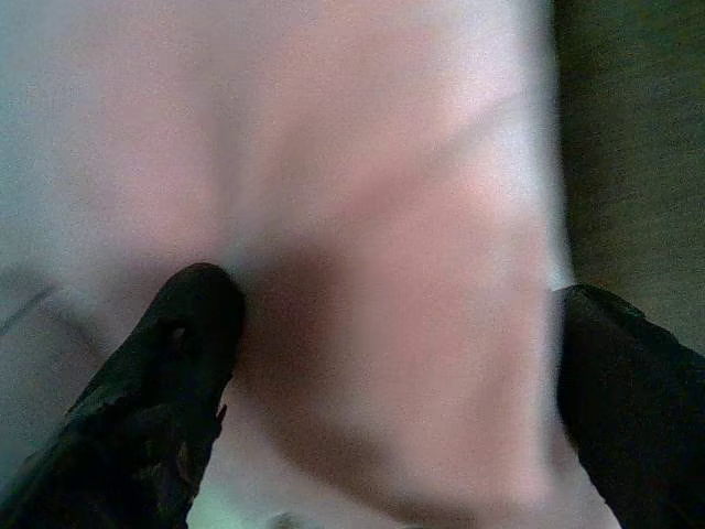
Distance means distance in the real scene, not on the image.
The point at column 175, row 250 from the point at column 462, row 256, distance?
Close to 2.3 inches.

Using depth, how far is the point at column 641, row 367 from the point at column 563, row 455?
About 0.9 inches, straight-line.

Is the point at column 292, row 261 more distant from the camera than 6 inches? Write 1 for yes and 0 for no.
0

